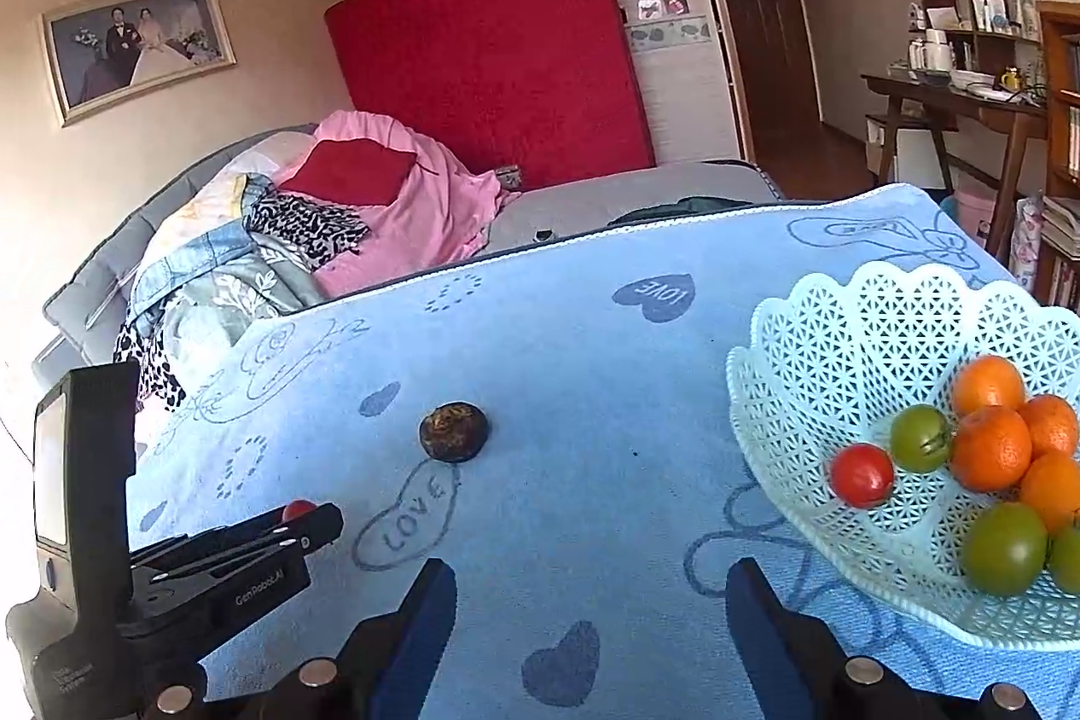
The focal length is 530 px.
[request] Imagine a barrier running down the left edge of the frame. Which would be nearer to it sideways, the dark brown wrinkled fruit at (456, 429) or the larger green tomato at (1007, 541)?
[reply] the dark brown wrinkled fruit
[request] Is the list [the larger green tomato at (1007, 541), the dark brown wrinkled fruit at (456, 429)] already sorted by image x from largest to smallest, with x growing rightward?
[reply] yes
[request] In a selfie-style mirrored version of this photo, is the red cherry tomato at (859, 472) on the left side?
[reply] yes
